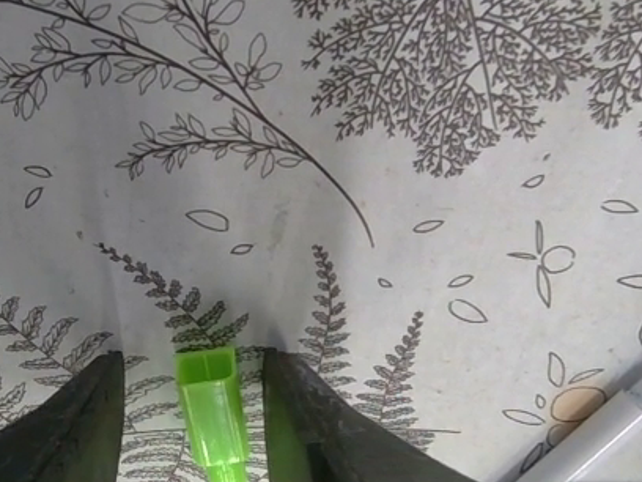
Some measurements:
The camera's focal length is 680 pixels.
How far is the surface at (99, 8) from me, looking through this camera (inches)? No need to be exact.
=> around 4 in
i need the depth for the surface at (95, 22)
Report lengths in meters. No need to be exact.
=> around 0.11 m
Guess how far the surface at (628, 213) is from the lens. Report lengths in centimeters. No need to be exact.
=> around 15 cm
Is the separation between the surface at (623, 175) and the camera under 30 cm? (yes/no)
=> yes
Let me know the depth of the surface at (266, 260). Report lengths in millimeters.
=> around 138 mm
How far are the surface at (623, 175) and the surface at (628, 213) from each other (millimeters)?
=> around 9 mm
